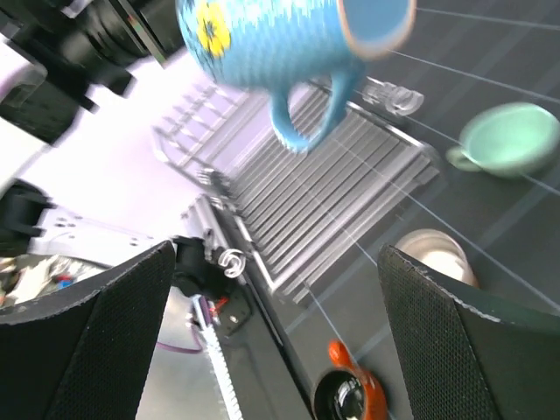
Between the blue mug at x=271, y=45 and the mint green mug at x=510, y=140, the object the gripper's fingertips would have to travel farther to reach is the mint green mug.
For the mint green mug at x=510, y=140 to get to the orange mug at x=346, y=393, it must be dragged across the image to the left.
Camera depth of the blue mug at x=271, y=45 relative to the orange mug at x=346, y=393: closer.
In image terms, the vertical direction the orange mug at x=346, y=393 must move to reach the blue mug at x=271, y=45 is up.
